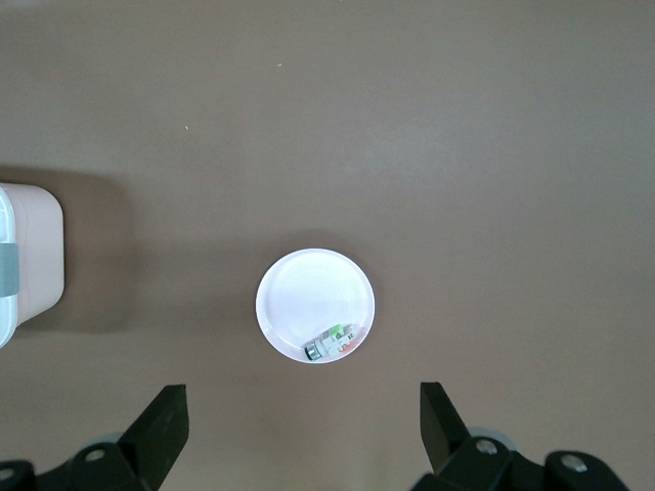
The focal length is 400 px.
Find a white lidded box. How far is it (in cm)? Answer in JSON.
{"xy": [27, 261], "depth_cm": 51.1}
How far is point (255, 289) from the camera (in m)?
0.630
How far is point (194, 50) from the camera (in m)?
0.579
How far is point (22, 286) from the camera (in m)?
0.505
